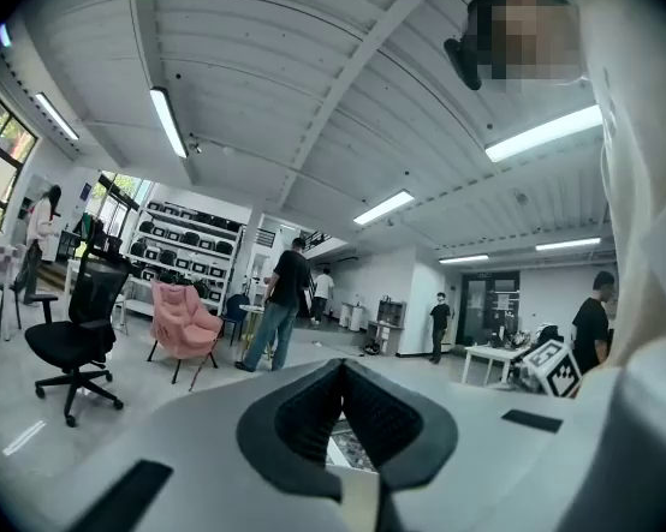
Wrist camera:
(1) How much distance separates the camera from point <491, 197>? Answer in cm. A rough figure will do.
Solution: In camera coordinates, point <491, 197> has a depth of 211 centimetres.
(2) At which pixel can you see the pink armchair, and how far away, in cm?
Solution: <185, 318>, 172 centimetres
